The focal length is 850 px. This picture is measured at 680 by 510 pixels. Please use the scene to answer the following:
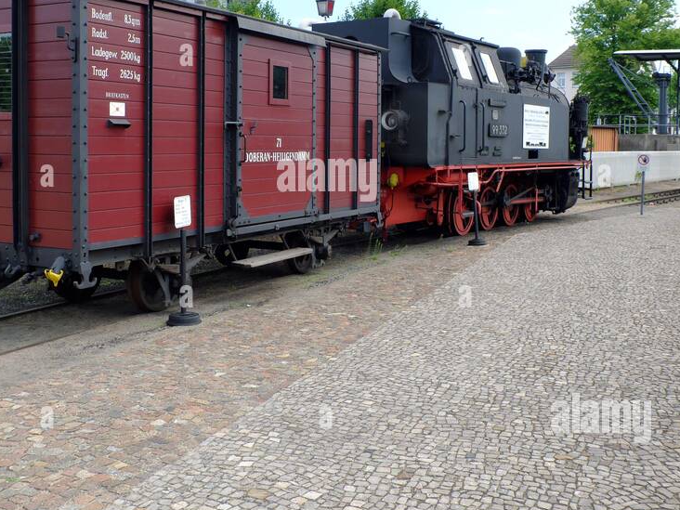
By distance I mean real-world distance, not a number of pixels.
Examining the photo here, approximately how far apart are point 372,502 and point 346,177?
25.3 feet

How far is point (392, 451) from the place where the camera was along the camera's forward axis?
496cm

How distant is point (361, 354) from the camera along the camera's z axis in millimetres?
7158

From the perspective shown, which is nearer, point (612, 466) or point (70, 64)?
point (612, 466)

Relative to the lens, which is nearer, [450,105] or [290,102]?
[290,102]

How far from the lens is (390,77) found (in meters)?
13.9

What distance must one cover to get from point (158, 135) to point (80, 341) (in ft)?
6.83

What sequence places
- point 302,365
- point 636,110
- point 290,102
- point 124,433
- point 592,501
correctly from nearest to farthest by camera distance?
1. point 592,501
2. point 124,433
3. point 302,365
4. point 290,102
5. point 636,110

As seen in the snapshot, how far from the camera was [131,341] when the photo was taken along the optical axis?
298 inches

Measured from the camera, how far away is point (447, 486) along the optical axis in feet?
14.7

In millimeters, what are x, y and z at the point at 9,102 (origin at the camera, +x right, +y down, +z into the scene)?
(-2998, -1383, 7591)

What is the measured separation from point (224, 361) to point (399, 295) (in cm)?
342

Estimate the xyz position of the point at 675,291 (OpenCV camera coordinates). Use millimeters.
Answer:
(4053, 433, 10317)

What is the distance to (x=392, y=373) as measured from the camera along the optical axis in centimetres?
657

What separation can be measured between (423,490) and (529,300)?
18.0 feet

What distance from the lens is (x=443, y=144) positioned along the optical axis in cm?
1428

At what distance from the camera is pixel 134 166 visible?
7.83m

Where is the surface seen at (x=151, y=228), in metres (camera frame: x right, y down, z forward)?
(-1.82, -0.25, 8.17)

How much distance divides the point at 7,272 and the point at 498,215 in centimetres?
1201

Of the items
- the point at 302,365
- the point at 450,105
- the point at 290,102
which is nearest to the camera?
the point at 302,365

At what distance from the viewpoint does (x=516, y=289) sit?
33.7 feet

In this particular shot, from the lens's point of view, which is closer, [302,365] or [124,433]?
[124,433]

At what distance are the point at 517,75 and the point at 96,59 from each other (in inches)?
474
